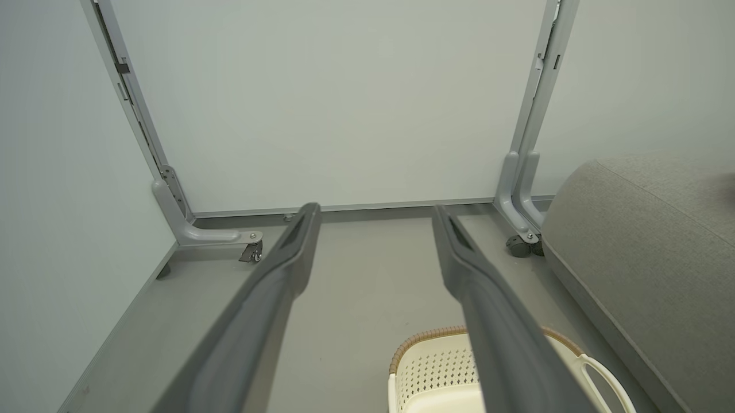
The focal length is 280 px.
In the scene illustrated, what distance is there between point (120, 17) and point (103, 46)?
11.4 cm

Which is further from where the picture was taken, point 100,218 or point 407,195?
point 407,195

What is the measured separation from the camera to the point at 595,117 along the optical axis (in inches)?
30.94

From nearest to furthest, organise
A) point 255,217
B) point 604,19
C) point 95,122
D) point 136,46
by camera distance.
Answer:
1. point 95,122
2. point 136,46
3. point 604,19
4. point 255,217

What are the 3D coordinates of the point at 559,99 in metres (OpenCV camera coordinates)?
(0.513, -0.265, 0.749)

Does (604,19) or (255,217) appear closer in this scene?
(604,19)

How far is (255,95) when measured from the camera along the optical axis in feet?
2.200

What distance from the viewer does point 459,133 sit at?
0.775 metres

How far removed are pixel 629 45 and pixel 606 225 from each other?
0.531m

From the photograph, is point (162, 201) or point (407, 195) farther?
point (407, 195)

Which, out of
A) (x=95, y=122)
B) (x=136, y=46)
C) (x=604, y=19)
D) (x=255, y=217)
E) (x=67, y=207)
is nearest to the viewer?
(x=67, y=207)

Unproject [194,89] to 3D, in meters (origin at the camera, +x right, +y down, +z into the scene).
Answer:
(-0.407, -0.253, 0.648)

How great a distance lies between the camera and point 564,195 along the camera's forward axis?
61.3 cm

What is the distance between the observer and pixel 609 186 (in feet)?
1.694

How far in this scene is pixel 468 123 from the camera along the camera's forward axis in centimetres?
76.3

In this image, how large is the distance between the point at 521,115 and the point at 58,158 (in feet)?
3.220

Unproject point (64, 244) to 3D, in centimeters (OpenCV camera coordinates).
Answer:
(-48.0, 7.4, 42.0)

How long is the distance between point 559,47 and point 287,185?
78.7 cm

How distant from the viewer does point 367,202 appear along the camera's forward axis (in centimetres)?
86.6

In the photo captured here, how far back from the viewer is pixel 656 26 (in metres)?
0.666

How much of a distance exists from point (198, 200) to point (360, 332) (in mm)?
584

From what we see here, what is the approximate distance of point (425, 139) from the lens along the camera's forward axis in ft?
2.540

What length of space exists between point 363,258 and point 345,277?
0.080 m
